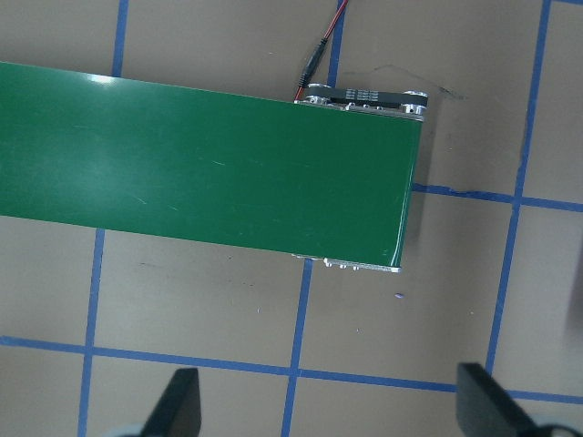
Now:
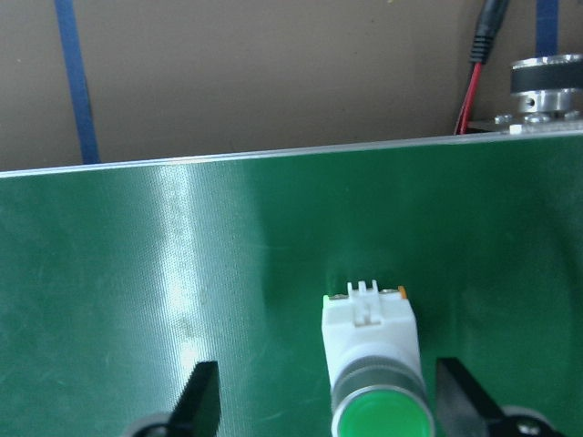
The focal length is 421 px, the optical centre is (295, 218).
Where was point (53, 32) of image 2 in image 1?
[112, 26]
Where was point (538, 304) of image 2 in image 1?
[295, 169]
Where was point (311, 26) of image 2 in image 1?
[235, 54]
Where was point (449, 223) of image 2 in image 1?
[267, 131]
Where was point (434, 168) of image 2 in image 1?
[264, 109]
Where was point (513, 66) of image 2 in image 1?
[309, 86]
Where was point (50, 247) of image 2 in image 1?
[101, 110]
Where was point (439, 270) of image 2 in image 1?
[260, 149]
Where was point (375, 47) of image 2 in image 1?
[261, 70]
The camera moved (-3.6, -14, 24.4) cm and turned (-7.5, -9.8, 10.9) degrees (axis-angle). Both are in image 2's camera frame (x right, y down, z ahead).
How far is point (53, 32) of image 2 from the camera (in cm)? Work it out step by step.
In image 1: (112, 26)
Lens distortion: small
Without the rotation = (112, 26) rotated by (7.5, 9.8, -10.9) degrees = (146, 3)
Parallax in x = 146 - 53 = 93 px
Pixels from centre = 146 - 295 = -149 px
Depth = (focal length × move right - pixels from centre × move ahead) / parallax = (421 × (-3.6) - (-149) × 24.4) / 93 = (-1515.6 - (-3635.6)) / 93 = 2120 / 93 = 22.8 cm
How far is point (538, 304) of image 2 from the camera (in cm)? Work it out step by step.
In image 1: (295, 169)
Lens distortion: small
Without the rotation = (295, 169) rotated by (7.5, 9.8, -10.9) degrees = (353, 105)
Parallax in y = 105 - 304 = -199 px
Pixels from centre = 105 - 218 = -113 px
Depth = (focal length × move down - pixels from centre × move ahead) / parallax = (421 × (-14) - (-113) × 24.4) / (-199) = (-5894 - (-2757.2)) / (-199) = -3136.8 / (-199) = 15.8 cm
